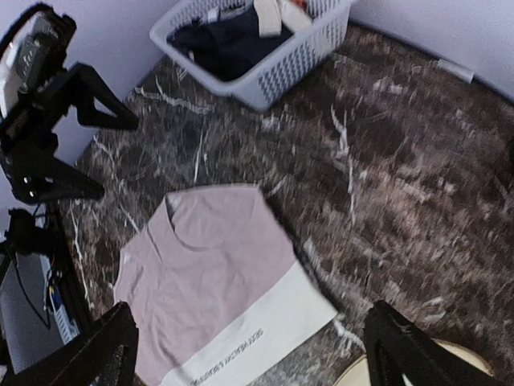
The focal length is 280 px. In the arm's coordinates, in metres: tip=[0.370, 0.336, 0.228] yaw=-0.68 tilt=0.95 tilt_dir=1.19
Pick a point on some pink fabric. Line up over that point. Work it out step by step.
Pink fabric: pixel (213, 249)
Where the gripper would land: (326, 318)
Error right in the picture ≈ -0.144 m
Error up in the picture ≈ 0.095 m
Picture right, in the arm's axes = (cos(yaw), sin(yaw)) = (cos(-0.68), sin(-0.68)) = (0.778, -0.629)
Picture up, in the arm's axes = (-sin(yaw), cos(yaw)) = (0.629, 0.778)
Move = error right * picture right + error up * picture up = -0.144 * (0.778, -0.629) + 0.095 * (0.629, 0.778) = (-0.052, 0.164) m
New position = tip + move = (0.370, 0.336) + (-0.052, 0.164) = (0.318, 0.500) m
Length of the move = sqrt((-0.052)^2 + 0.164^2) = 0.172 m
Lined up before moving (within 0.02 m)? 0.172 >= 0.02, so no
